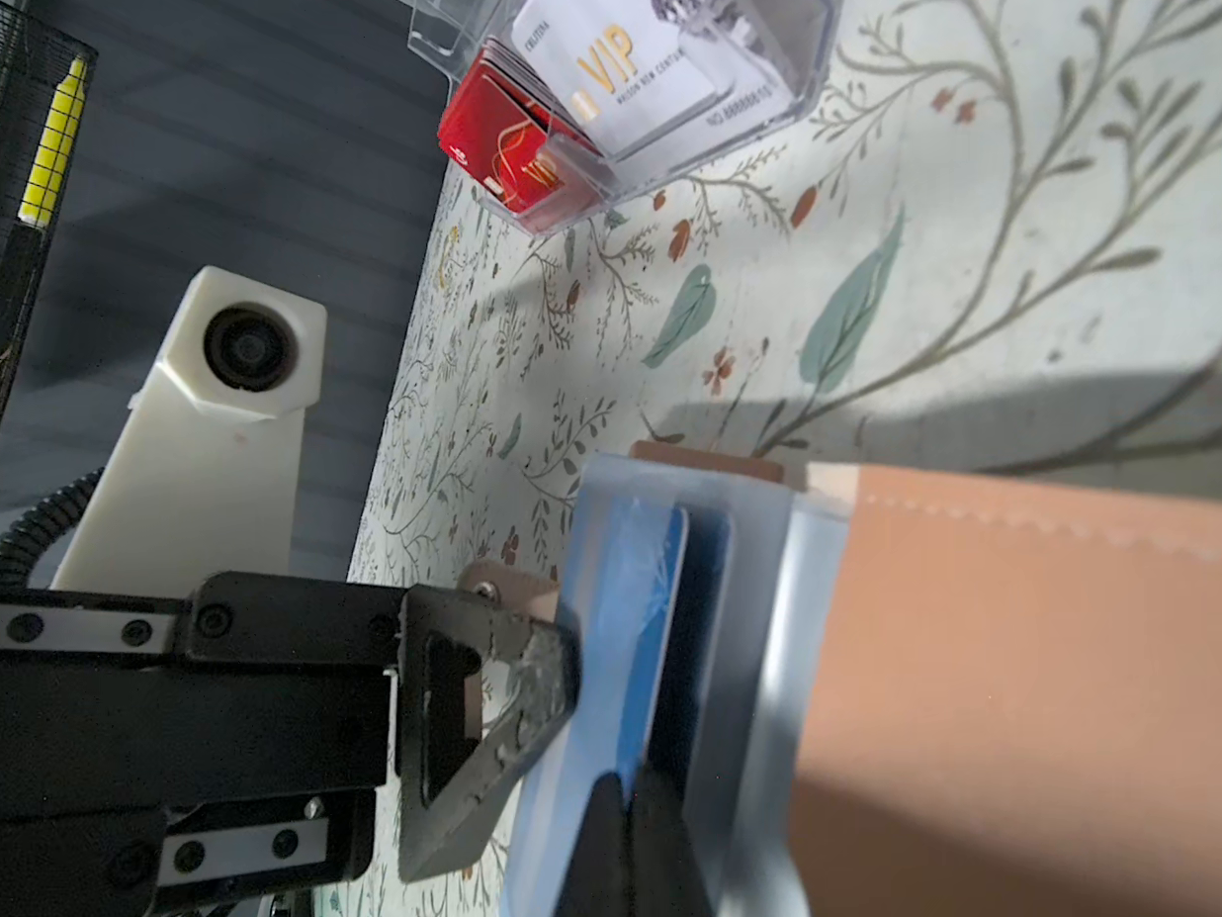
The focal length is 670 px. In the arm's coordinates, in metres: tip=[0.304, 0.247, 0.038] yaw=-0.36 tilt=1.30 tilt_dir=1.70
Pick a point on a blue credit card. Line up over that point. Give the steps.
Blue credit card: pixel (636, 612)
Where the gripper would land: (720, 815)
Offset right in the image ≈ -0.002 m
Offset up in the image ≈ 0.028 m
Image right, in the arm's axes = (cos(yaw), sin(yaw)) = (cos(-0.36), sin(-0.36)) = (0.936, -0.352)
Image up, in the arm's axes = (-sin(yaw), cos(yaw)) = (0.352, 0.936)
Move = offset right · image right + offset up · image up = -0.002 · (0.936, -0.352) + 0.028 · (0.352, 0.936) = (0.008, 0.027) m
Goal = tip + move = (0.304, 0.247) + (0.008, 0.027) = (0.312, 0.274) m
Distance to move = √(0.008² + 0.027²) = 0.028 m
Lined up before moving (within 0.02 m)? 0.028 ≥ 0.02, so no
